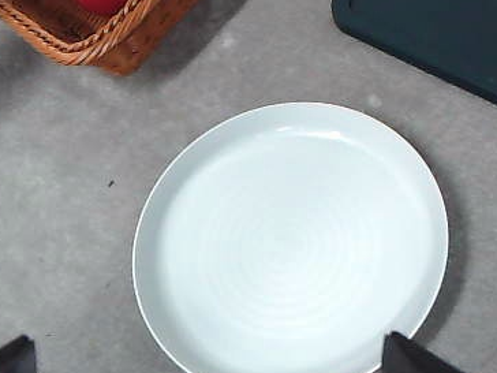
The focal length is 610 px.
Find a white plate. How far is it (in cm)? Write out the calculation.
Position in the image: (290, 241)
Edge pixels: (173, 358), (406, 141)
Size in pixels = sqrt((406 - 173)**2 + (358 - 141)**2) = 318 px
True size ~ 18.4 cm
Distance = focal length * true size / size in pixels = 610 * 18.4 / 318 = 35.3 cm
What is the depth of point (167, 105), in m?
0.454
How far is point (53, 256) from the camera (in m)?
0.430
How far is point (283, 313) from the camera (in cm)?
35.3
